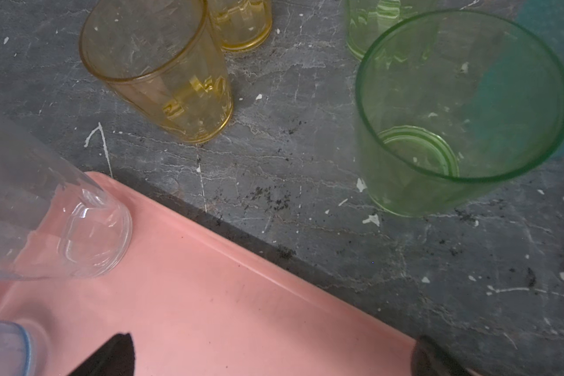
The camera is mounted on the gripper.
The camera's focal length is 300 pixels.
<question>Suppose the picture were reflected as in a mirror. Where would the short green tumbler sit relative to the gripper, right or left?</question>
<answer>left</answer>
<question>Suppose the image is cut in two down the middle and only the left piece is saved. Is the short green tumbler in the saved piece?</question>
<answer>no</answer>
